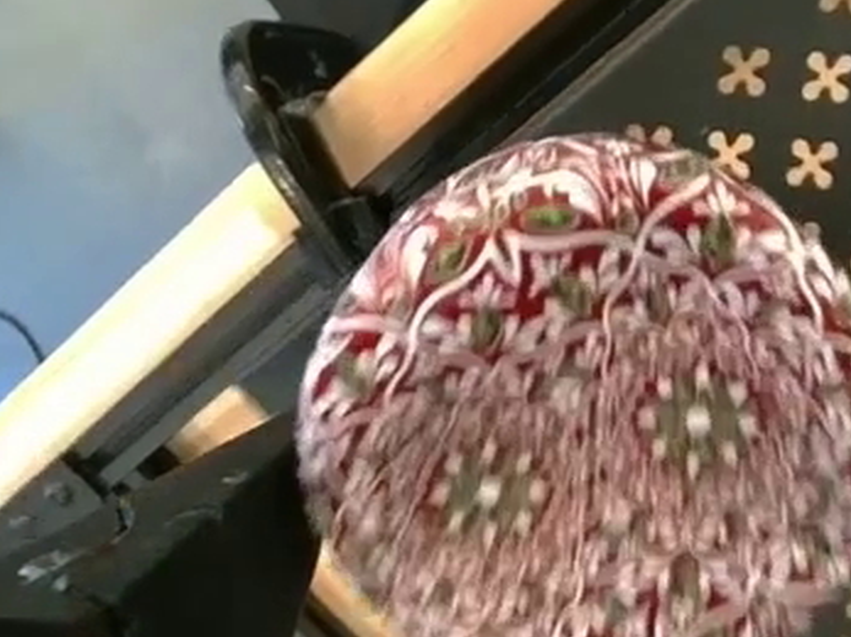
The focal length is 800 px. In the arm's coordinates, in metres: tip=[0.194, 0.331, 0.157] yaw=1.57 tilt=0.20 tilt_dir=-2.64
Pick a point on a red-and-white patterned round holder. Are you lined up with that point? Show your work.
Red-and-white patterned round holder: at (602, 407)
Where the gripper would land: (586, 458)
Offset right in the picture ≈ 0.001 m
Offset up in the picture ≈ 0.014 m
Picture right, in the arm's axes = (cos(yaw), sin(yaw)) = (cos(1.57), sin(1.57)) = (0.001, 1.000)
Picture up, in the arm's axes = (-sin(yaw), cos(yaw)) = (-1.000, 0.001)
Move = offset right × picture right + offset up × picture up = 0.001 × (0.001, 1.000) + 0.014 × (-1.000, 0.001) = (-0.014, 0.001) m
Goal = tip + move = (0.194, 0.331) + (-0.014, 0.001) = (0.180, 0.332) m
Length of the move = √((-0.014)² + 0.001²) = 0.014 m
Lined up (within 0.02 m)? 0.014 < 0.02, so yes
